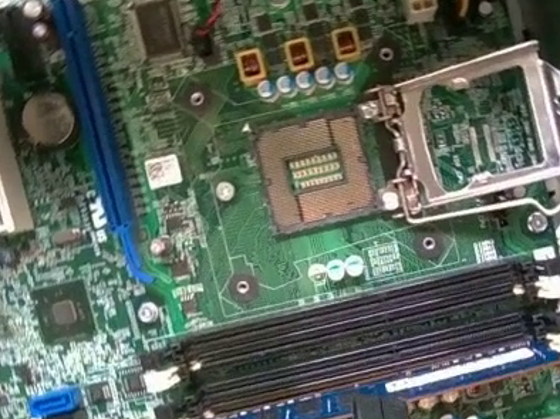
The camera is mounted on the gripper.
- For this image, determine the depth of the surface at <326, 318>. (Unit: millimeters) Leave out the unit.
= 215
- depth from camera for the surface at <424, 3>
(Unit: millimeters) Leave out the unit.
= 208
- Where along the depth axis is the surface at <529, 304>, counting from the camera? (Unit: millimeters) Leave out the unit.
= 205
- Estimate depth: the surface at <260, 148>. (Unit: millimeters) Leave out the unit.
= 221
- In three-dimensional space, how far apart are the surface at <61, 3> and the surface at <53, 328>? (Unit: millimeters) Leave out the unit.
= 125
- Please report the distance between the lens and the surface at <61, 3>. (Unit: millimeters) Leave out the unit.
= 221
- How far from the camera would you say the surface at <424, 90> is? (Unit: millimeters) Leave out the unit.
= 211
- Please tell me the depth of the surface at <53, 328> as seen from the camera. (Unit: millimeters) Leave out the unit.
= 231
